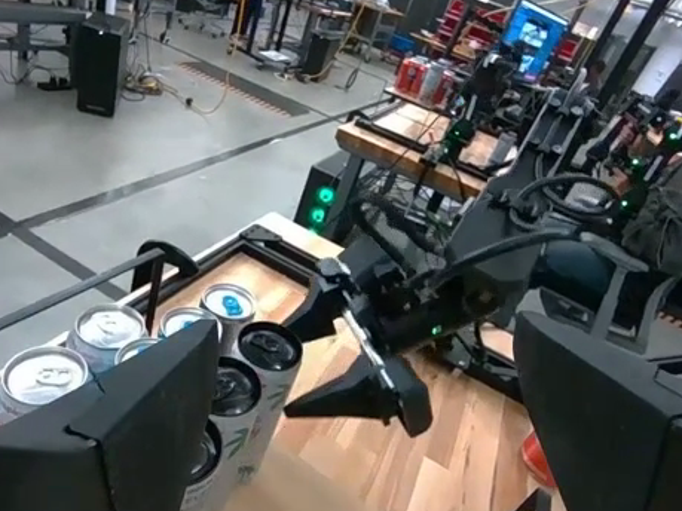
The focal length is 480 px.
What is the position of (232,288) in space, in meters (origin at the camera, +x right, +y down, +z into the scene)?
(-0.107, 0.033, 0.466)

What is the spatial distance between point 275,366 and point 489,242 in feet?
0.60

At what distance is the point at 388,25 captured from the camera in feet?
17.05

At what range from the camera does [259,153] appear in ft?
11.99

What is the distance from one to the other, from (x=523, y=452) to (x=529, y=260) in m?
0.40

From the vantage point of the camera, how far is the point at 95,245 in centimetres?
211.9

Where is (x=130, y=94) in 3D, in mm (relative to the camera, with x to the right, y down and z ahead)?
(-1730, -1321, 3834)

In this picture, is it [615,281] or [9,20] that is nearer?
[615,281]

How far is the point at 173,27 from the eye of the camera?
581.9 centimetres

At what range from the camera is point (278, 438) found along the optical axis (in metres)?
0.55

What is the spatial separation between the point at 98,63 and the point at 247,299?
3409 millimetres

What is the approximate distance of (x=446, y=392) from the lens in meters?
0.72

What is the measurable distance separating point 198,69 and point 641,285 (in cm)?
463.3

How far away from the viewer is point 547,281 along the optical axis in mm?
1934

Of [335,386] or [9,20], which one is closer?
[335,386]

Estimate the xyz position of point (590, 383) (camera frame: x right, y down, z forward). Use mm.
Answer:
(40, 21, 79)

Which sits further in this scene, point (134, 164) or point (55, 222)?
point (134, 164)

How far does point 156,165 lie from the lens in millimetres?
2967

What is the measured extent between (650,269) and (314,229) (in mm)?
1390

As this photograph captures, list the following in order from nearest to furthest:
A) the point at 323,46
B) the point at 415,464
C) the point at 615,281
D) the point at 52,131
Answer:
1. the point at 415,464
2. the point at 615,281
3. the point at 52,131
4. the point at 323,46

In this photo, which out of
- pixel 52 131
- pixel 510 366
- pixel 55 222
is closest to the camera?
pixel 510 366

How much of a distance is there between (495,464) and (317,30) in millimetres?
5536

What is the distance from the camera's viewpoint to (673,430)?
0.06m
